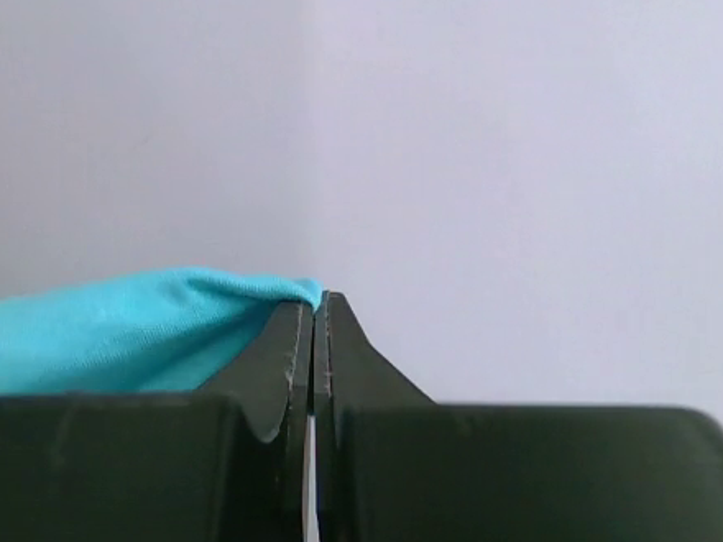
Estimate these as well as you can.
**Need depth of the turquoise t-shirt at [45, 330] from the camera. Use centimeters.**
around 13.6 cm

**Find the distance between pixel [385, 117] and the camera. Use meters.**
around 0.470 m

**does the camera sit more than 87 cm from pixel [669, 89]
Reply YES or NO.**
NO

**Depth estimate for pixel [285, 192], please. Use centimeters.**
around 50.8 cm

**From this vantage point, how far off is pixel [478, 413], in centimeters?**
around 3.5 cm

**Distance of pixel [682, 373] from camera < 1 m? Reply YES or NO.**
YES

